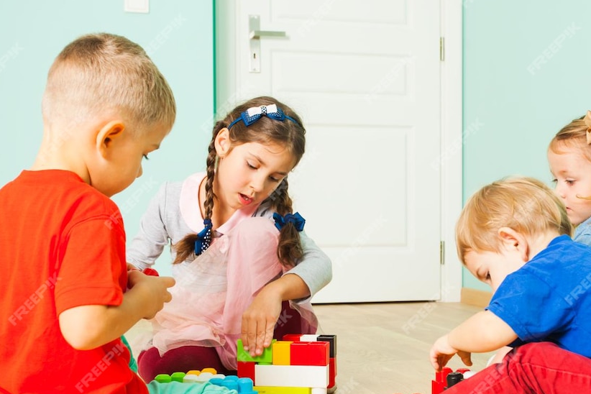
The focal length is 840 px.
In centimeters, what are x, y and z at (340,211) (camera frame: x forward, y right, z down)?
(378, 20, 7)

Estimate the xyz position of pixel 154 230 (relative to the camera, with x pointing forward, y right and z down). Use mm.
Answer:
(1985, -327, 79)

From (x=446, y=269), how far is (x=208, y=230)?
2.22 meters

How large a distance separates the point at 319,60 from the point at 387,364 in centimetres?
188

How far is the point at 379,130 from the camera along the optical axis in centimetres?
384

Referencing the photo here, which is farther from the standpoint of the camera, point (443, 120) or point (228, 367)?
point (443, 120)

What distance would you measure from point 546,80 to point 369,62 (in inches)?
36.0

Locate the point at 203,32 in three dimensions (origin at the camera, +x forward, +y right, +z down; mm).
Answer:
(3595, -383, -687)

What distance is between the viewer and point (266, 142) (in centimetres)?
182

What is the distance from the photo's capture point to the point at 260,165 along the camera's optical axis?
1817 mm

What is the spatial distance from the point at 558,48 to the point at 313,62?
1109 mm

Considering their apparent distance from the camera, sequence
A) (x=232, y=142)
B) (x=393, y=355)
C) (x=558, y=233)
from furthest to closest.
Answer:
(x=393, y=355) > (x=232, y=142) > (x=558, y=233)

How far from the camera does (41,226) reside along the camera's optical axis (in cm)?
116

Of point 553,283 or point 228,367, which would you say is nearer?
point 553,283

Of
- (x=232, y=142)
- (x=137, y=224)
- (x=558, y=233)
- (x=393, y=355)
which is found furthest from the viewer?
(x=137, y=224)

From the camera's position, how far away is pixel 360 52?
381cm

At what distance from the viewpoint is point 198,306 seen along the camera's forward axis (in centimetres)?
195

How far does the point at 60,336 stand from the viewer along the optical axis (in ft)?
3.84

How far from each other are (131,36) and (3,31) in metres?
0.50

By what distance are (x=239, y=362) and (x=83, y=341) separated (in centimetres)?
69

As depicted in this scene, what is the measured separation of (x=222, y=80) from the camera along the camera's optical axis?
374cm

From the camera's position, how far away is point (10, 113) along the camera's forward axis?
3.50 meters

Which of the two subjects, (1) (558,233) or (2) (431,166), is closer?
(1) (558,233)
